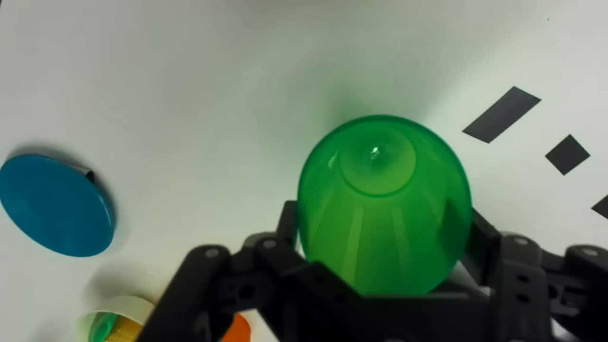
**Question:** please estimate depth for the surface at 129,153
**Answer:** about 25.4 cm

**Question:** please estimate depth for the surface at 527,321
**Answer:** about 7.6 cm

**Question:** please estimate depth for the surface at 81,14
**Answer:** about 21.2 cm

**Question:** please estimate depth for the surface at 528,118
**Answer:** about 20.4 cm

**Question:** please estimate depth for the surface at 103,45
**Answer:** about 21.9 cm

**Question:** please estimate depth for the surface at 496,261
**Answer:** about 10.6 cm

